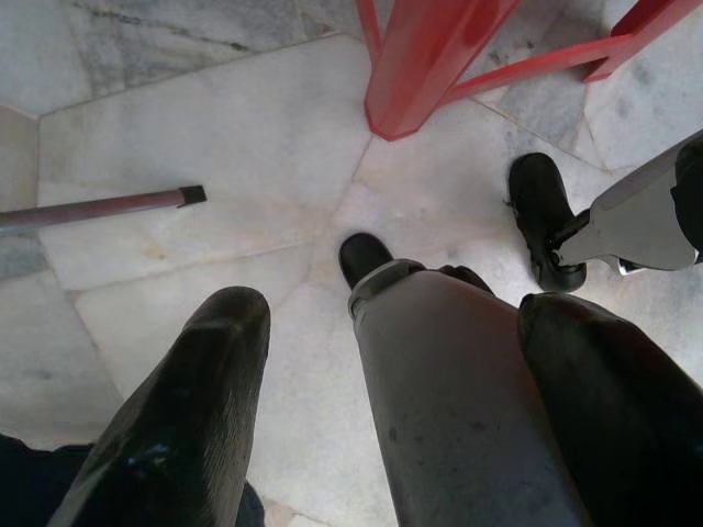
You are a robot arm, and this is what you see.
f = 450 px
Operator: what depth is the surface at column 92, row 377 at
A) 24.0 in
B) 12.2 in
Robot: A
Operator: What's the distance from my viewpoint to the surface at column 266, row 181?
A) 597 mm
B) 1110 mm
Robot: A
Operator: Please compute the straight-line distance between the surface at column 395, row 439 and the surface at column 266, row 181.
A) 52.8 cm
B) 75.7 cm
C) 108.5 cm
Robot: A
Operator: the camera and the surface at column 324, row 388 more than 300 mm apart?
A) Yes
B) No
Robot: A
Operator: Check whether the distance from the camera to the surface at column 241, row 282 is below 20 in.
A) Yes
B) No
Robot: B
